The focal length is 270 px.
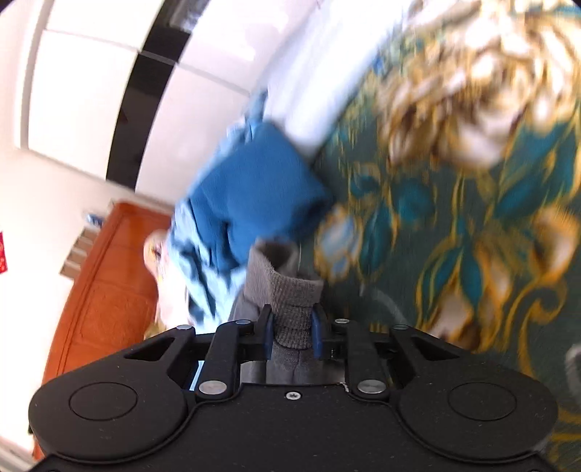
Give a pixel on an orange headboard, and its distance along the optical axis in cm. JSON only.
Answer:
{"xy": [105, 283], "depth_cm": 120.1}

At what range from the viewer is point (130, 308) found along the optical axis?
1192 millimetres

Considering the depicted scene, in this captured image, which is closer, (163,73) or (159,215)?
(163,73)

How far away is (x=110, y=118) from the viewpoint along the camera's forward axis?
1426 mm

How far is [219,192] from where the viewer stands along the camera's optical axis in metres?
0.35

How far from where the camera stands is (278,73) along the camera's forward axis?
0.54 meters

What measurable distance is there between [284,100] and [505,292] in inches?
17.42

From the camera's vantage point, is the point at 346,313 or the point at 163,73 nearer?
the point at 346,313

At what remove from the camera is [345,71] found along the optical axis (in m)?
0.29

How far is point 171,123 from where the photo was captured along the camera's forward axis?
155.0 centimetres

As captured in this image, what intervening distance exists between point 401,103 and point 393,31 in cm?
15.6

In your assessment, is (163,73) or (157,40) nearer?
(157,40)

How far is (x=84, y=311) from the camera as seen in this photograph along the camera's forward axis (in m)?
1.04

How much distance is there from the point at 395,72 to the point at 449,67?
87 mm

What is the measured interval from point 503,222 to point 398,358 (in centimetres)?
9.5

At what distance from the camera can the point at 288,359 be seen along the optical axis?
0.14m

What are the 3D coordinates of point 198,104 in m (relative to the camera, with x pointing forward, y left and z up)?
(1.487, 0.611, 0.877)

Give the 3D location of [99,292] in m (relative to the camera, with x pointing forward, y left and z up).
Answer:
(1.149, 1.039, -0.272)
